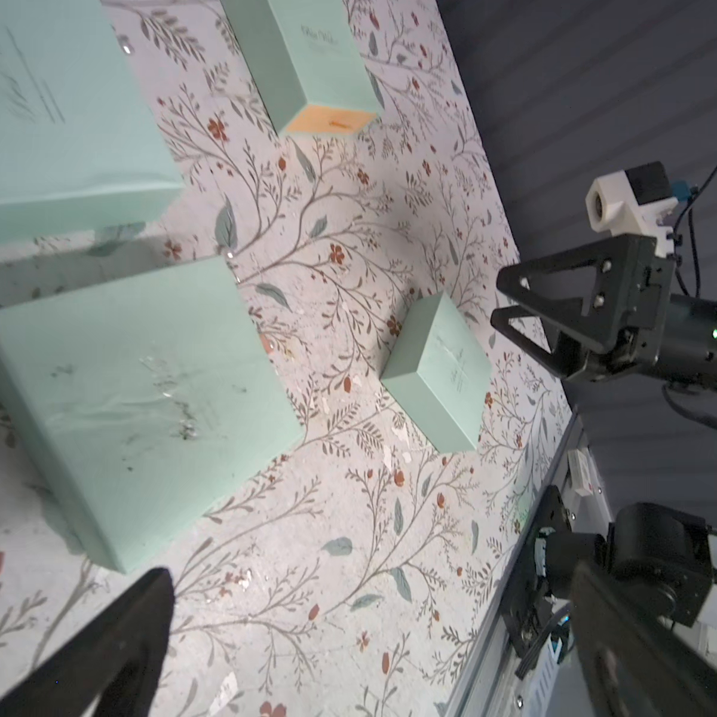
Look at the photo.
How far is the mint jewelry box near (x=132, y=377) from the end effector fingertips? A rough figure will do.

approx. 4 in

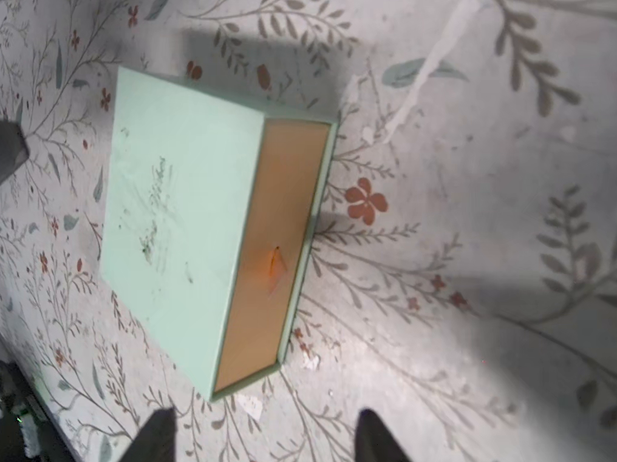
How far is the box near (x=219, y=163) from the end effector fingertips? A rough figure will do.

approx. 3 in

